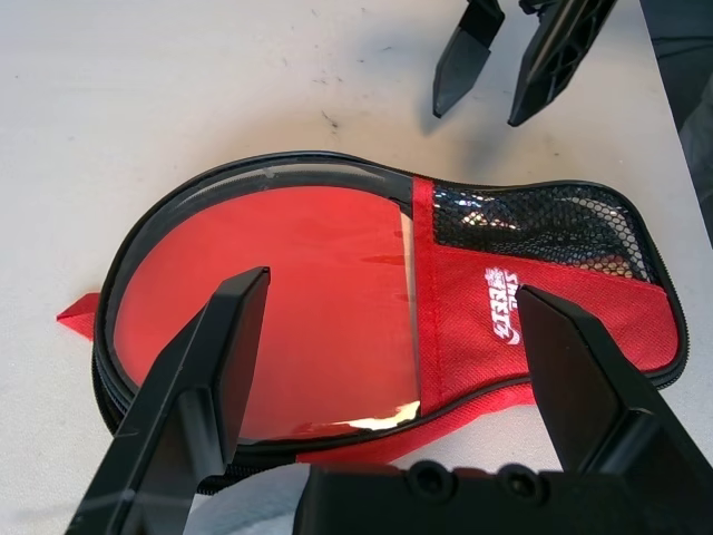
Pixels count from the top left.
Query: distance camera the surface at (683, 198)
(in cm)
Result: roughly 27 centimetres
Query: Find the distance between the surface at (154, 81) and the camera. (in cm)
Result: roughly 34 centimetres
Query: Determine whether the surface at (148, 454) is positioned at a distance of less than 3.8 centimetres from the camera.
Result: no
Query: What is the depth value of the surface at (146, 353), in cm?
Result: roughly 21 centimetres
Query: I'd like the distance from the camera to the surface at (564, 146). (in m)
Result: roughly 0.29 metres
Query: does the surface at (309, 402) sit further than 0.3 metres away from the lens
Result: no
